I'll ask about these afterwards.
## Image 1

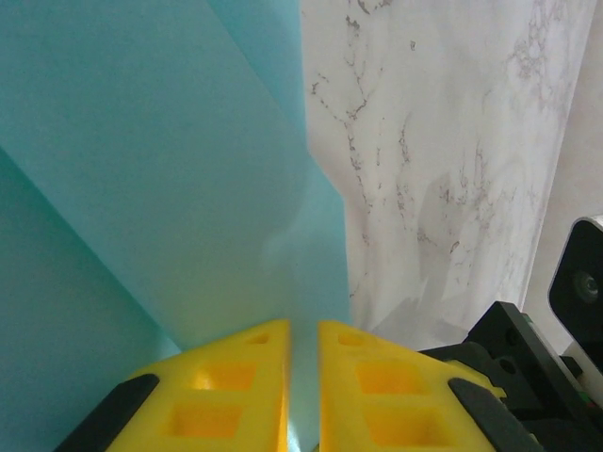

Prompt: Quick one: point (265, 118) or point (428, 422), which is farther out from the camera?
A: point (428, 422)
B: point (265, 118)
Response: B

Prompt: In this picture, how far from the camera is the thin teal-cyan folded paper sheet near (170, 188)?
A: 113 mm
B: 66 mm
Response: B

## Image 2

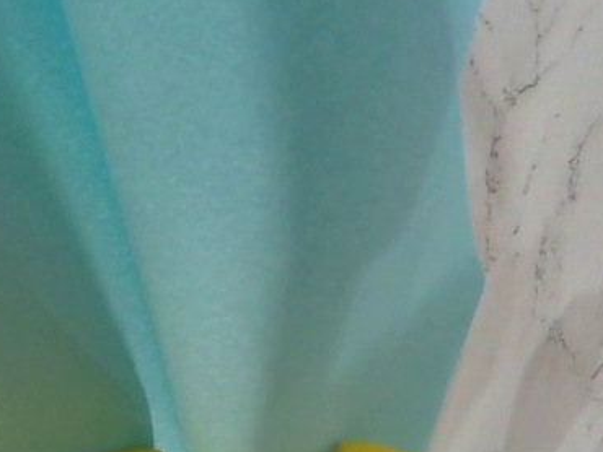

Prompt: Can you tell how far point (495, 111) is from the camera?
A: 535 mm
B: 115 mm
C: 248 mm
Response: B

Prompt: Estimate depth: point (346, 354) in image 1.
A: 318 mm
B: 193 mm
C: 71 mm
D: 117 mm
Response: C

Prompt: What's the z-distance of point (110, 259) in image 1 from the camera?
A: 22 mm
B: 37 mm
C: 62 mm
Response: C

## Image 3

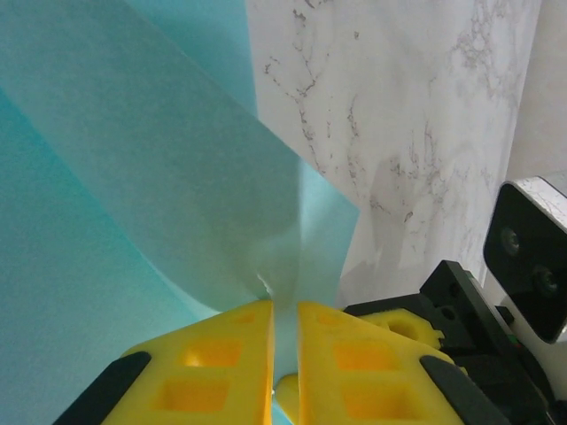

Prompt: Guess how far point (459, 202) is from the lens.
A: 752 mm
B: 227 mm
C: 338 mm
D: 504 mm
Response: C

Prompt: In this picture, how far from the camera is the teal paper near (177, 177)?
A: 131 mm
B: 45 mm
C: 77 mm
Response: C

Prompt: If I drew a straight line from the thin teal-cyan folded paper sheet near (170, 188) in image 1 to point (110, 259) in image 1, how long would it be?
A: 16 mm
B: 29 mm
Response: A

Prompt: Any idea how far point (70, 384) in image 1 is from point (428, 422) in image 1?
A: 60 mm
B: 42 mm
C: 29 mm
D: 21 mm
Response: A

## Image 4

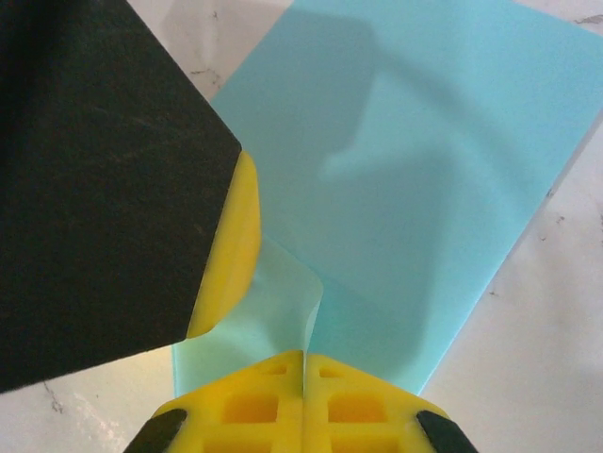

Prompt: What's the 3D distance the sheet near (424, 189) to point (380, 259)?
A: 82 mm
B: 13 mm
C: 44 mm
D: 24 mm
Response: D

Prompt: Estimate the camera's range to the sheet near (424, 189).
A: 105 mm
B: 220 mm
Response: A

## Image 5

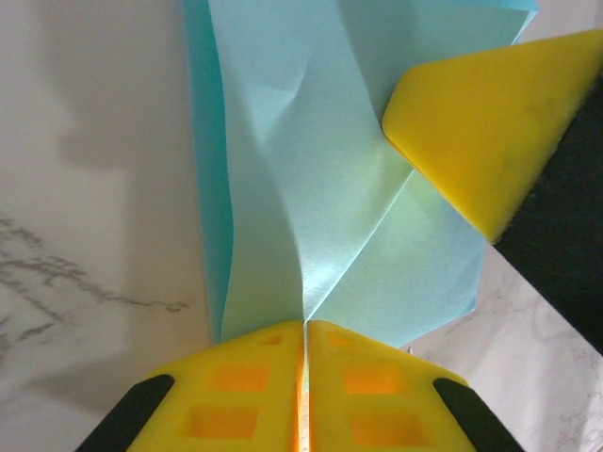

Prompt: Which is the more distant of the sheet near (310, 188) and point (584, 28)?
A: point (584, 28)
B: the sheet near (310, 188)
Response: A

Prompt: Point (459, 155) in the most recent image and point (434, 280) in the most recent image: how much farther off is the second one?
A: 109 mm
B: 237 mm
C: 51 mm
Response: C

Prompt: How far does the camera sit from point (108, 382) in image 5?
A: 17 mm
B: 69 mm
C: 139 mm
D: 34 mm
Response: B

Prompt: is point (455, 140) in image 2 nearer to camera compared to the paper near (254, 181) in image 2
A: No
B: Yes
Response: A

